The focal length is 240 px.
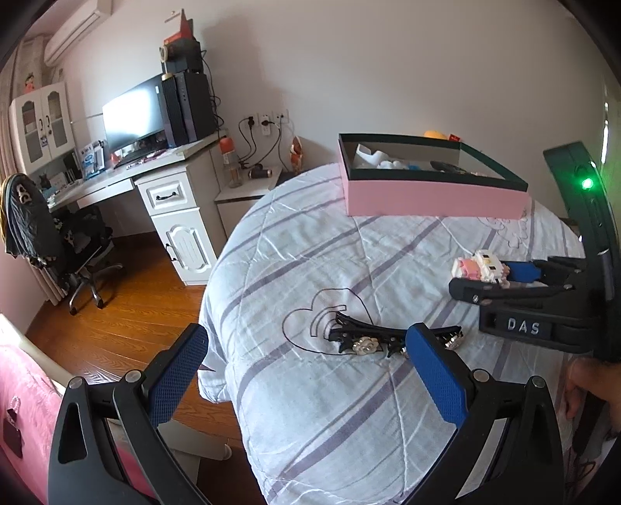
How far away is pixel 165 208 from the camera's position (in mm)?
939

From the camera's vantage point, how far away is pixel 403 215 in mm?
272

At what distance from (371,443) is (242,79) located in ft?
4.837

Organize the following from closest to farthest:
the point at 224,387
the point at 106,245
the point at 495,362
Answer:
1. the point at 495,362
2. the point at 224,387
3. the point at 106,245

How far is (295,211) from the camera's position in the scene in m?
0.297

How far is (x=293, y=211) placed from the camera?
0.295m

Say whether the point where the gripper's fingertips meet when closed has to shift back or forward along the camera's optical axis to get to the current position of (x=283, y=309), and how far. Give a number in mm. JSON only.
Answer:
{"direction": "forward", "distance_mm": 44}

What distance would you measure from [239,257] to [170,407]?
176mm

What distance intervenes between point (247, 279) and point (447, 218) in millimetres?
246

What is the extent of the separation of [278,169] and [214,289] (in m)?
1.203

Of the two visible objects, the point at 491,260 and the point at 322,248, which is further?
the point at 322,248

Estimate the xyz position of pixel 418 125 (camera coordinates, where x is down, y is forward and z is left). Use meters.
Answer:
(-0.770, 1.144, -0.671)

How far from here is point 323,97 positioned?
1.098m

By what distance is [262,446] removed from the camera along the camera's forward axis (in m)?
0.118

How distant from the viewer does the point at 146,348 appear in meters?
0.914

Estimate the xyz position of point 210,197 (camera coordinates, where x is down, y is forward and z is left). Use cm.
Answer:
(-27.7, 105.4, 44.8)

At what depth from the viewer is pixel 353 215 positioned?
0.917 ft

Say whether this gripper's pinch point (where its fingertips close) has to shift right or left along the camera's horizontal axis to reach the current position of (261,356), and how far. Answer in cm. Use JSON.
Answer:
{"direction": "left", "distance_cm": 2.9}

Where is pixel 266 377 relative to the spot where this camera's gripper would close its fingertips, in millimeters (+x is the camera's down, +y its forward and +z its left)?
(42, 6, 24)

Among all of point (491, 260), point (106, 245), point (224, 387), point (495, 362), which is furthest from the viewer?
point (106, 245)

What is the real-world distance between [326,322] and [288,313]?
1.14 inches

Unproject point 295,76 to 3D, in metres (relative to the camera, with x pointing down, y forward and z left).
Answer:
(-0.968, 1.026, 0.052)

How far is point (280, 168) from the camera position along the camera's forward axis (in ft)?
4.292

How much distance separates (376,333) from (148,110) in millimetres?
1534

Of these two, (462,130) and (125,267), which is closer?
(462,130)

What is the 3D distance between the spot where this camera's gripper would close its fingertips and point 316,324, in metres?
0.035

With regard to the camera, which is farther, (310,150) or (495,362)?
(310,150)
